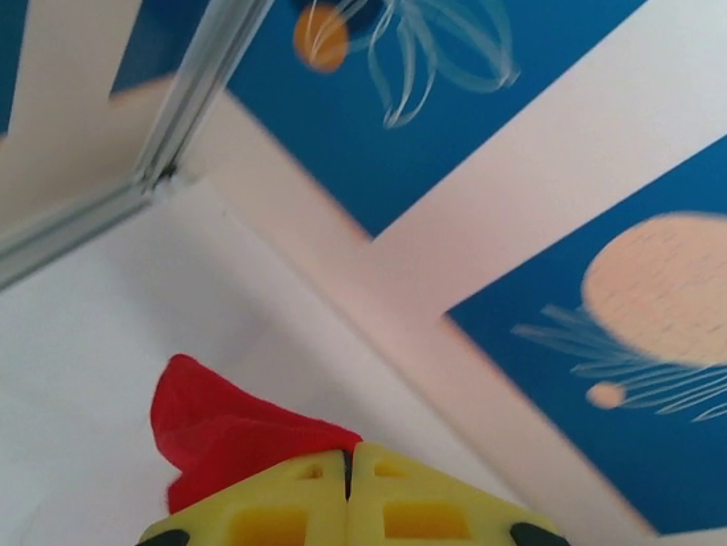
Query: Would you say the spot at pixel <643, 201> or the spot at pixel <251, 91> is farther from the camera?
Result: The spot at pixel <251, 91> lies farther out.
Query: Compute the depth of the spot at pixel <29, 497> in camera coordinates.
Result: 40.5 centimeters from the camera.
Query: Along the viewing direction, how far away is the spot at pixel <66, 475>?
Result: Estimated at 42.8 centimeters.
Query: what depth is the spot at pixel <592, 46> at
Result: Its depth is about 43.3 centimeters.
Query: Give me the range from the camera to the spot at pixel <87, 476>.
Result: The spot at pixel <87, 476> sits about 43.7 centimeters away.
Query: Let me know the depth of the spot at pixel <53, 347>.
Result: Close to 47.2 centimeters.
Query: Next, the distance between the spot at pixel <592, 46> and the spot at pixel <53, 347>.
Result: Approximately 54.4 centimeters.
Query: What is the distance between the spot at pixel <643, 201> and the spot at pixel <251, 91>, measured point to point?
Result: Around 42.0 centimeters.
